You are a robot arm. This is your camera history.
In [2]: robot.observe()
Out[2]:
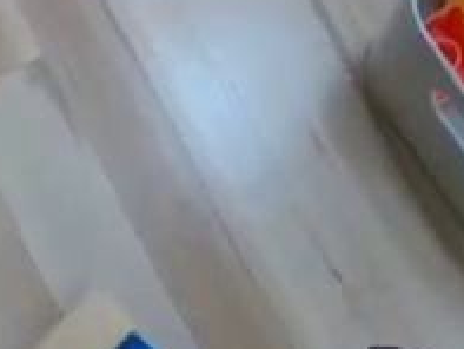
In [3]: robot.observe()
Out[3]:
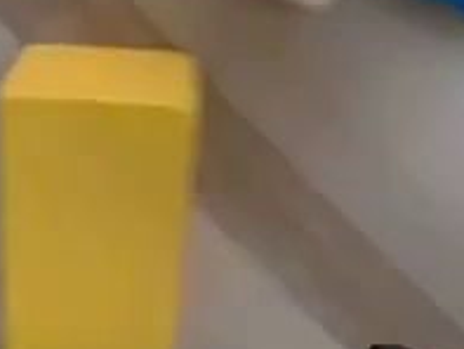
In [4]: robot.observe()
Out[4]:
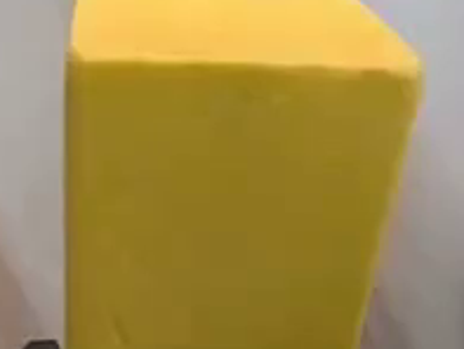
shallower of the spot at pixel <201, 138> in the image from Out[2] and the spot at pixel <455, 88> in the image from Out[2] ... The spot at pixel <455, 88> in the image from Out[2].
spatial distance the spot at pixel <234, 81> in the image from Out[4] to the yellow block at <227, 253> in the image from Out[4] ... 17 mm.
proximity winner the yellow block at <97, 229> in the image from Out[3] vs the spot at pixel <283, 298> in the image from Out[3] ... The yellow block at <97, 229> in the image from Out[3].
